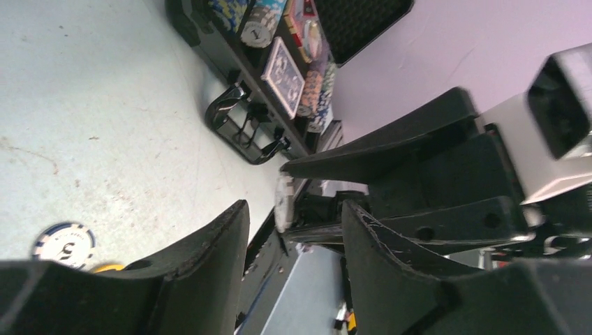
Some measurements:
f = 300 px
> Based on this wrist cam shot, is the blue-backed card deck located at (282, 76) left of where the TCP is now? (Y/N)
Y
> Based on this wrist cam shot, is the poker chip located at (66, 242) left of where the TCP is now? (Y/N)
Y
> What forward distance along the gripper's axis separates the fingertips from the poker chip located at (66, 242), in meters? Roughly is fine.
0.02
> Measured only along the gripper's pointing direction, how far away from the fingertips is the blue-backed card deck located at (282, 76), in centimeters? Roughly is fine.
26
